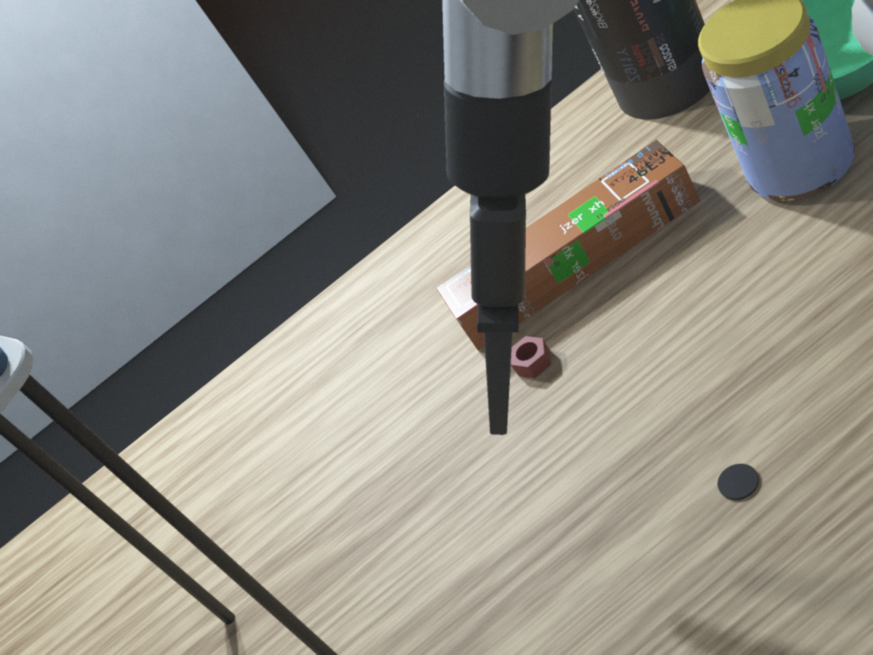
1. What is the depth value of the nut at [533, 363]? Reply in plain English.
Its depth is about 0.868 m.
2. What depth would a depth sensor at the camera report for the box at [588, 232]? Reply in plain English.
I'd say 0.893 m.
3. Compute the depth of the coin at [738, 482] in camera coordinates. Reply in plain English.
About 0.743 m.
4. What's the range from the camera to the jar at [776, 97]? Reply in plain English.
Close to 0.799 m.
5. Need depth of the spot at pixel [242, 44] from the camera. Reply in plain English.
It's about 2.810 m away.
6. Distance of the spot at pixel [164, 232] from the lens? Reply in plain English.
It's roughly 2.115 m from the lens.
